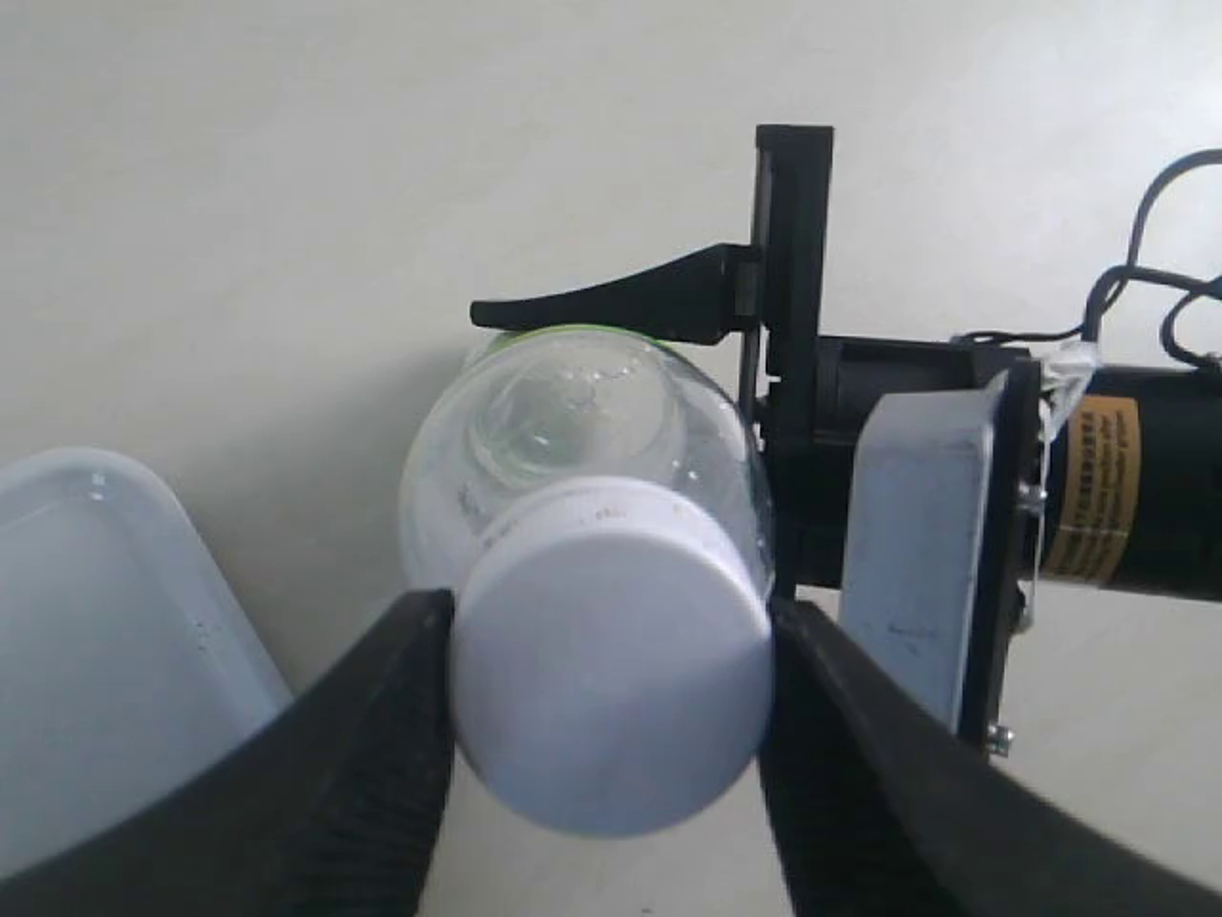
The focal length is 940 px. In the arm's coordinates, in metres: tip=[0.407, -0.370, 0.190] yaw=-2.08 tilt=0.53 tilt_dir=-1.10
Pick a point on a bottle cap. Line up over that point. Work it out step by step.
Bottle cap: at (611, 660)
Where the gripper would land: (419, 555)
Error right in the image ≈ -0.007 m, after correcting for the viewing angle (in raw pixels, the point is right of the landing spot)
Error up in the image ≈ 0.004 m
Image right, in the arm's axes = (cos(yaw), sin(yaw)) = (cos(-2.08), sin(-2.08)) = (-0.487, -0.873)
Image up, in the arm's axes = (-sin(yaw), cos(yaw)) = (0.873, -0.487)
Move = error right * image right + error up * image up = -0.007 * (-0.487, -0.873) + 0.004 * (0.873, -0.487) = (0.007, 0.004) m
Goal = tip + move = (0.407, -0.370) + (0.007, 0.004) = (0.414, -0.366) m
Distance to move = sqrt(0.007^2 + 0.004^2) = 0.008 m
Already lined up (within 0.02 m)? 0.008 < 0.02, so yes
